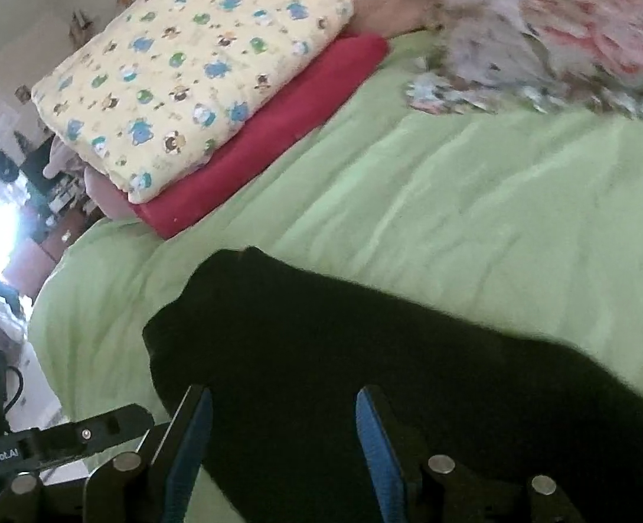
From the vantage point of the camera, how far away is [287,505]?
0.14 metres

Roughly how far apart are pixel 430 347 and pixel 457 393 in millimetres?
30

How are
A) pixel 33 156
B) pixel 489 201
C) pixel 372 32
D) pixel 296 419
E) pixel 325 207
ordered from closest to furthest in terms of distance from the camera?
pixel 296 419 → pixel 489 201 → pixel 325 207 → pixel 372 32 → pixel 33 156

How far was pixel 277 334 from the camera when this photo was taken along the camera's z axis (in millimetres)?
213

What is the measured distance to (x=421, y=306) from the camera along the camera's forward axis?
0.659 feet

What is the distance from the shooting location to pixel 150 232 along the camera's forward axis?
1.646 ft

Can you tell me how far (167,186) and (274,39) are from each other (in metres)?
0.27

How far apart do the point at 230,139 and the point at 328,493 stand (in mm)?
467

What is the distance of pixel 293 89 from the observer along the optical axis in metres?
0.50

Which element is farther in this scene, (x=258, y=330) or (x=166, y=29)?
(x=166, y=29)

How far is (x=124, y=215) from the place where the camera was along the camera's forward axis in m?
0.58

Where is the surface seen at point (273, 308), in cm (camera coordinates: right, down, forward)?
(-3.1, 3.0, 22.8)

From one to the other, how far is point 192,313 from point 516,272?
0.717 ft

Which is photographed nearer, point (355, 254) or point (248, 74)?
point (355, 254)

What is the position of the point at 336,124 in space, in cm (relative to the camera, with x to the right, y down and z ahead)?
(2.2, -18.2, 46.1)

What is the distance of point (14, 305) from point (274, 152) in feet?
13.92

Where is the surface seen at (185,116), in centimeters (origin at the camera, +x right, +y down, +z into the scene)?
(-17.1, -19.4, 42.5)

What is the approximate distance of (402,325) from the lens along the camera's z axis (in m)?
0.19

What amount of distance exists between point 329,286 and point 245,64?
387 mm

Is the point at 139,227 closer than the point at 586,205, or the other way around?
the point at 586,205

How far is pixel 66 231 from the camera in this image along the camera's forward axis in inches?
82.56

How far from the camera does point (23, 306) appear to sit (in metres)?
3.05

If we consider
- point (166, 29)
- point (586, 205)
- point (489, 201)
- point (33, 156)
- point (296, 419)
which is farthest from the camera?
point (33, 156)
